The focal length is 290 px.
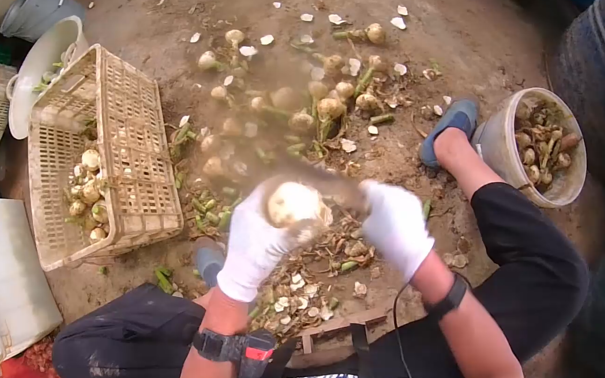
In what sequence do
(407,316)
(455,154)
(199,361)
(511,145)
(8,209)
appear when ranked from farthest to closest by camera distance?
(8,209), (407,316), (455,154), (511,145), (199,361)

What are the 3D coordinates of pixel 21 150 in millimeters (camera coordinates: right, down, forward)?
(-1300, -269, 874)

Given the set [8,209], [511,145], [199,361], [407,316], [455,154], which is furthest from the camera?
[8,209]

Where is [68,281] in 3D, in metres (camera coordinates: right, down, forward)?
(-0.879, 0.310, 0.785)

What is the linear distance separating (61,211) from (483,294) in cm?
103.4

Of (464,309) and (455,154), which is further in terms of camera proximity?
(455,154)

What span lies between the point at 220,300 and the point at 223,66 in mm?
670

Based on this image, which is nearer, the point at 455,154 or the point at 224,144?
the point at 455,154

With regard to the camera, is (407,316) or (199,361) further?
(407,316)

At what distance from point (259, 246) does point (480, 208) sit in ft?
1.387

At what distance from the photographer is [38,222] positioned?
1.726 ft

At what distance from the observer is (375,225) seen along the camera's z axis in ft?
1.154

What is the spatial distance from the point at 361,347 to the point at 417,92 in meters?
0.628

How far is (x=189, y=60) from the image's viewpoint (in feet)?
2.596

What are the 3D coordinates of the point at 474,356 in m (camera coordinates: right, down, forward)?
(0.223, 0.194, 0.269)

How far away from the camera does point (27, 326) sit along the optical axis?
23.92 inches

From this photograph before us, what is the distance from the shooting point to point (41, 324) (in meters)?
0.664

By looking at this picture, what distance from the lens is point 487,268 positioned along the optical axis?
0.642 m

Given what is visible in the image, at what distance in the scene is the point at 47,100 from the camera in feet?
1.914

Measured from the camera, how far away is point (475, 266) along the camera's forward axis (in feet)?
2.116

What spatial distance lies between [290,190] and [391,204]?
4.95 inches

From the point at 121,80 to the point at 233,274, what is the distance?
2.034 feet

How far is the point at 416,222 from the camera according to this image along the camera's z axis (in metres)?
0.352
